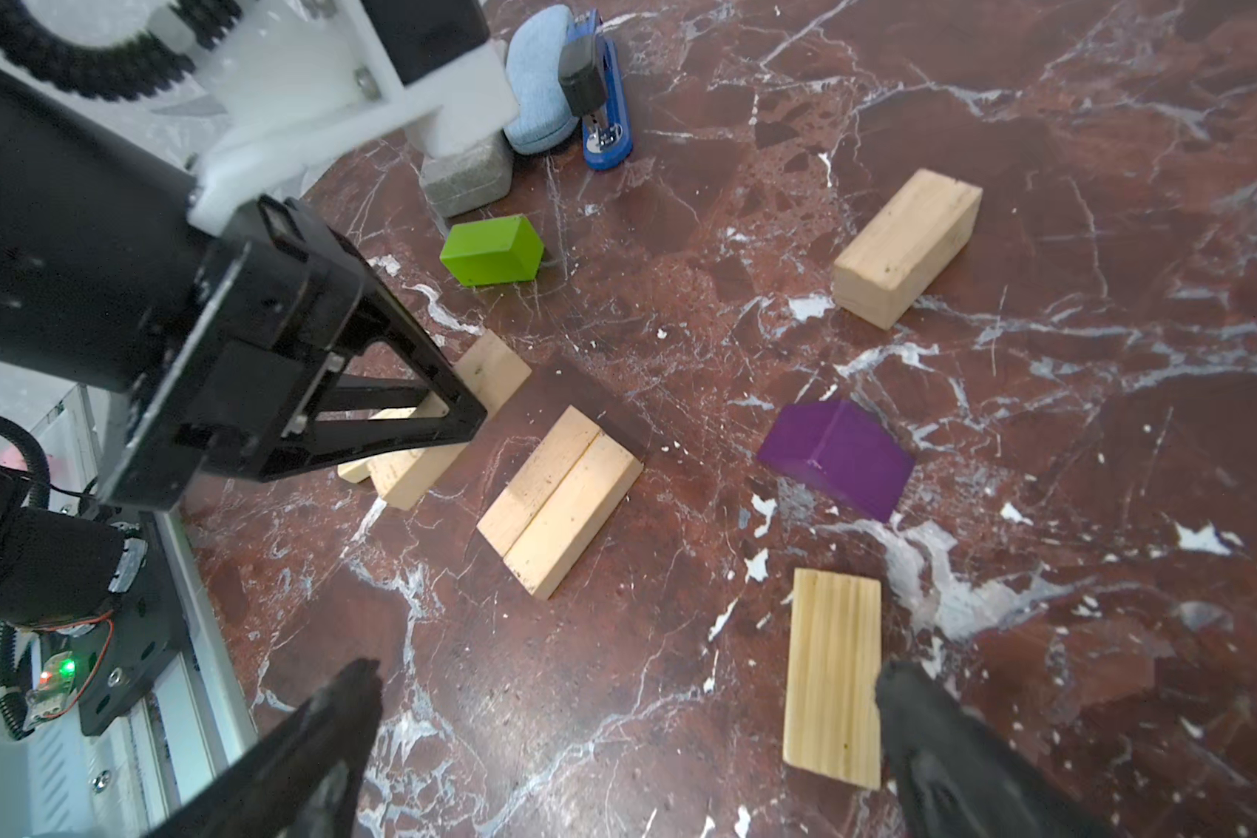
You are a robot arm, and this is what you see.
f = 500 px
I need the lime-green brick @ column 491, row 251 at the purple block @ column 827, row 444. Do I move it left or right in the picture?
Right

Quick check: is the purple block @ column 827, row 444 more than 76 mm wide? True or false?
False

If a person carried the lime-green brick @ column 491, row 251 to the purple block @ column 827, row 444, would they be moving it farther from the camera or closer to the camera?
Closer

The purple block @ column 827, row 444 doesn't move. Which direction in the frame, up or down, does the lime-green brick @ column 491, row 251 have to travel to reach it?
Down

